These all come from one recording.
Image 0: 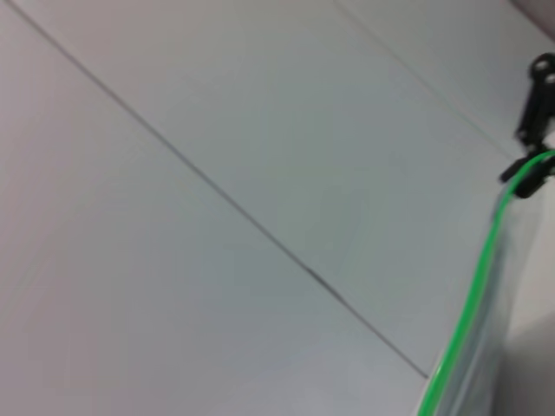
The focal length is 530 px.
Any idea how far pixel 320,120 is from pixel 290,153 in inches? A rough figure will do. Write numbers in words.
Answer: three inches
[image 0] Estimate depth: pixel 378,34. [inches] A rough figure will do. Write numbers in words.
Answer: thirty inches
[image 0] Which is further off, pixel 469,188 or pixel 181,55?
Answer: pixel 469,188
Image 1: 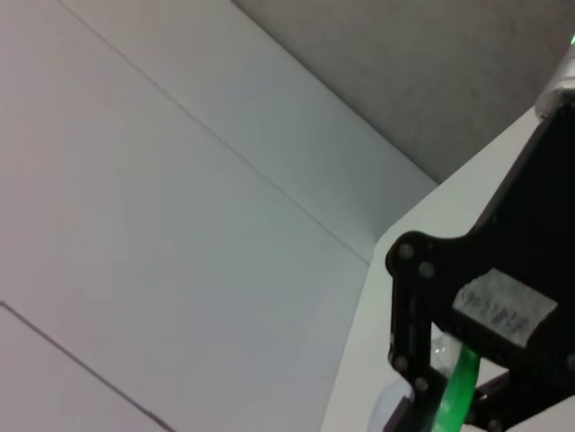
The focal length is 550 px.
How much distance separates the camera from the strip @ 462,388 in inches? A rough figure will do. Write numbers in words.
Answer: seven inches
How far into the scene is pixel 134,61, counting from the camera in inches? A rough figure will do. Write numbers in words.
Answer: thirty inches
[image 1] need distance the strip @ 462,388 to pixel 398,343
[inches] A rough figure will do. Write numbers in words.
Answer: one inch
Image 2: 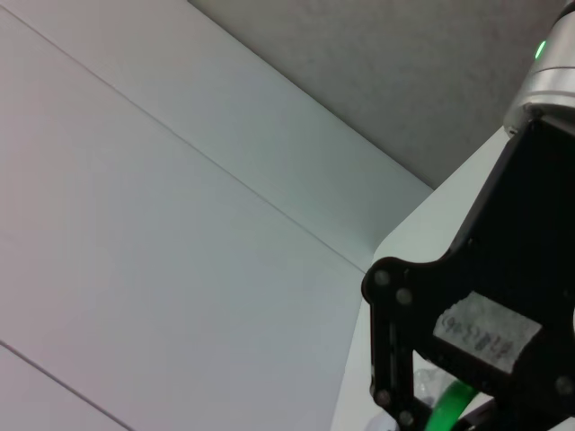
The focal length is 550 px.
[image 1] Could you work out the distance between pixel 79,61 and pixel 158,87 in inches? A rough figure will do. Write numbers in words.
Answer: four inches
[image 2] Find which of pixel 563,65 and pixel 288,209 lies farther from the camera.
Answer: pixel 288,209
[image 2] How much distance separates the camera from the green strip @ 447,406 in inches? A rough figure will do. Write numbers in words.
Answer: seven inches
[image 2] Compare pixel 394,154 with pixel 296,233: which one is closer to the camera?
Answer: pixel 296,233
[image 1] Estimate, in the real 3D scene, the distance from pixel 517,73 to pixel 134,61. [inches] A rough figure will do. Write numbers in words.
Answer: twenty-four inches
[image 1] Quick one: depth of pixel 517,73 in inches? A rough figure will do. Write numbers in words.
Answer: thirty-six inches
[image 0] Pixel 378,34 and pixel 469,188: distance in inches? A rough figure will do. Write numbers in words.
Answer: ten inches
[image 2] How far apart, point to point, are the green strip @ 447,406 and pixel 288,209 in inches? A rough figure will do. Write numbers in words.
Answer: twenty-four inches
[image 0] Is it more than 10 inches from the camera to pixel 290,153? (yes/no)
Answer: yes
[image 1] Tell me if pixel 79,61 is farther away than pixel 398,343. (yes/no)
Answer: yes
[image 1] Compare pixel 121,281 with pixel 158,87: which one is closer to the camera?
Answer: pixel 121,281
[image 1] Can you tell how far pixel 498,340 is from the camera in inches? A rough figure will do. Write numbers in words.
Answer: seven inches
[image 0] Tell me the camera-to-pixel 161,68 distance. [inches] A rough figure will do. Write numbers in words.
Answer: twenty-three inches
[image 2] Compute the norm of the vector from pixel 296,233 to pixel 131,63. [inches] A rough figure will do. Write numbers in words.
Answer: fourteen inches
